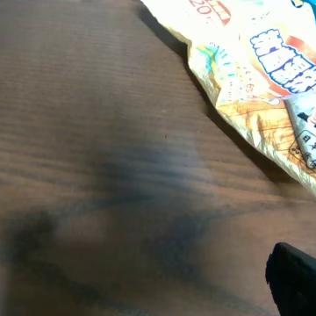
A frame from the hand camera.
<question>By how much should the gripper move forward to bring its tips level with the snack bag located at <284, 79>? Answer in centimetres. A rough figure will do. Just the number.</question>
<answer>13</answer>
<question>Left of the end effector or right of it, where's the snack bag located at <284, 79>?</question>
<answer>right</answer>
